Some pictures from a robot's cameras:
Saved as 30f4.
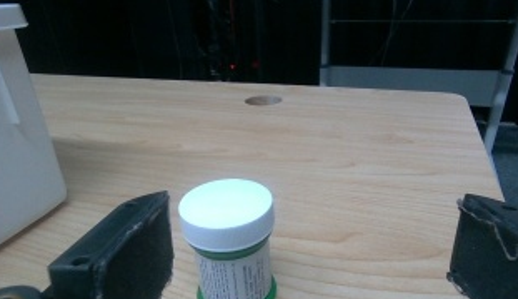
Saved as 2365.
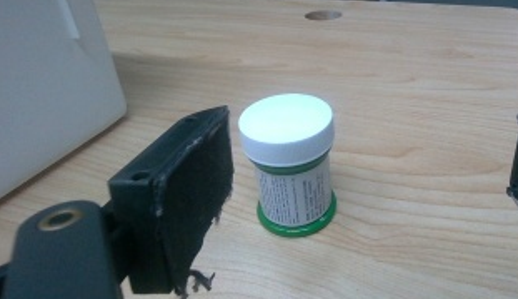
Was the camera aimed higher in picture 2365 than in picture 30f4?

No

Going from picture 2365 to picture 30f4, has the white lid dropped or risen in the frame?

Dropped

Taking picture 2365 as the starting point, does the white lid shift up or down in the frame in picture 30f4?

Down

